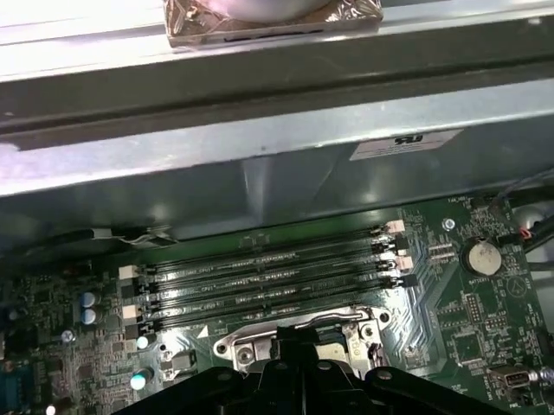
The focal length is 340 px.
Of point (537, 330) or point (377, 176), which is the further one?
point (537, 330)

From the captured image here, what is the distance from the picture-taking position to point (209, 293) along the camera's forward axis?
0.650ft

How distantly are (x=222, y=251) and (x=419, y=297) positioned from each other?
0.396 feet

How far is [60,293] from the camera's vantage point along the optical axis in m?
0.196

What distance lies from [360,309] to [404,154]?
115 mm

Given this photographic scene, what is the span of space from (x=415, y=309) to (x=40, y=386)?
8.53 inches

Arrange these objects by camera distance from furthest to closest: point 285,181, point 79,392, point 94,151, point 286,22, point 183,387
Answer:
point 286,22
point 79,392
point 285,181
point 183,387
point 94,151

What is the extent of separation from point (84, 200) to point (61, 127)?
0.064 meters

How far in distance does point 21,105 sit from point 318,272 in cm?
17.0

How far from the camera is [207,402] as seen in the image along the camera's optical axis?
9.4 centimetres

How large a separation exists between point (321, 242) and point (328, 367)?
0.326ft

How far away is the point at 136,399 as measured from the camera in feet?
0.609

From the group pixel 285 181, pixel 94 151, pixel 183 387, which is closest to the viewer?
pixel 94 151

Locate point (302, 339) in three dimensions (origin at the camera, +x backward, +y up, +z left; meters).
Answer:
(-0.143, -0.054, -0.011)

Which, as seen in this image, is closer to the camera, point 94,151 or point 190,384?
point 94,151

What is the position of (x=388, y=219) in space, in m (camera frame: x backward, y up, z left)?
(-0.212, -0.005, -0.069)

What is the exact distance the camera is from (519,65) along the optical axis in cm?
6.3

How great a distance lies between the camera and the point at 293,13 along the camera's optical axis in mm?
247

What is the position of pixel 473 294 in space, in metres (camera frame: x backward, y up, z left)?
(-0.206, -0.050, -0.120)

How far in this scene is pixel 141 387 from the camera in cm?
18.1

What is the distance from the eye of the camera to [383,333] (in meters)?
0.199

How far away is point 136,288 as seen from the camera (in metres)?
0.182
